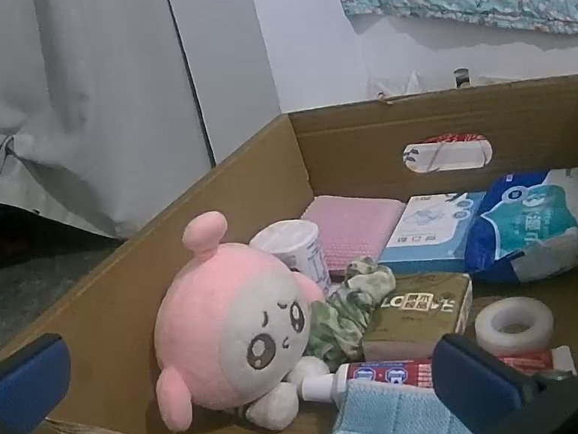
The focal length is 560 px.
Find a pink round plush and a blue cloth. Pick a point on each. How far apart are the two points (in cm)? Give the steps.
Pink round plush: pixel (231, 324), depth ≈ 32.0 cm
Blue cloth: pixel (389, 432), depth ≈ 29.4 cm
Difference in the image plane ≈ 10.9 cm
Depth difference = 32.0 − 29.4 = 2.6 cm
Total distance = √(difference in the image plane² + depth difference²) = √(10.9² + 2.6²) = 11.2 cm
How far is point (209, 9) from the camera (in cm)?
141.0
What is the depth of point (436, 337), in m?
0.342
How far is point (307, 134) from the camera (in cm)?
56.8
